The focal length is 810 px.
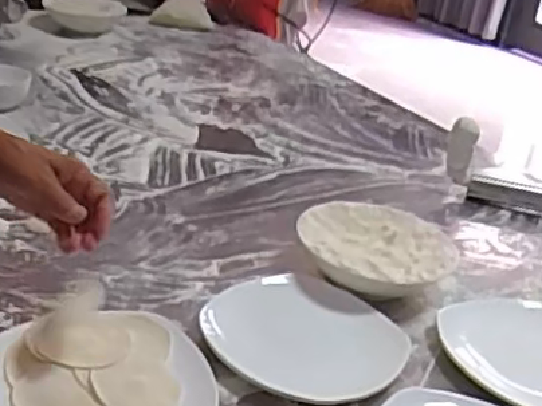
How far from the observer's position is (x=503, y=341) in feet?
2.59

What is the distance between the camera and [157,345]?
2.322ft

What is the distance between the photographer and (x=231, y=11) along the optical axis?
1944 mm

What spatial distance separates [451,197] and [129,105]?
516mm

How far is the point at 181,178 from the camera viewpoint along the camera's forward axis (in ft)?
3.48

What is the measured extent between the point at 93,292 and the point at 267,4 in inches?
49.51

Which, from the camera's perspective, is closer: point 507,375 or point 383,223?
point 507,375

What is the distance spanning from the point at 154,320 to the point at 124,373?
0.09 m

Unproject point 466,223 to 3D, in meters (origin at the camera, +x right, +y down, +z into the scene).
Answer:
(0.255, 0.026, 1.064)

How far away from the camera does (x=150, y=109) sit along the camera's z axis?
1.27m

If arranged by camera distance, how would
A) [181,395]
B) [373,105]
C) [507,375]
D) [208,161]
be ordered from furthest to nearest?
[373,105] > [208,161] > [507,375] > [181,395]

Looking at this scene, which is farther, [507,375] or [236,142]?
[236,142]

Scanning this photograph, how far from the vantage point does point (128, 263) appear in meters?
0.86

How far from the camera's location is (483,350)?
77.5 cm

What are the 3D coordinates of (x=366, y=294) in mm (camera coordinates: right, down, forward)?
(97, 92, 824)

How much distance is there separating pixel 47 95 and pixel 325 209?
1.851 feet

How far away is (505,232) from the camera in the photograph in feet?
3.46

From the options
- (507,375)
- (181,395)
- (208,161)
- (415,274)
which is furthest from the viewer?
(208,161)

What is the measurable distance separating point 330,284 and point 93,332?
252mm

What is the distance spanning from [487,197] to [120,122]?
54.5 centimetres

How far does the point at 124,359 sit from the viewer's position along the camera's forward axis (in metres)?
0.67

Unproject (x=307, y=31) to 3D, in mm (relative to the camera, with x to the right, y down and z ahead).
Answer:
(86, -404, 1896)

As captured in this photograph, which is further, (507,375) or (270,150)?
(270,150)
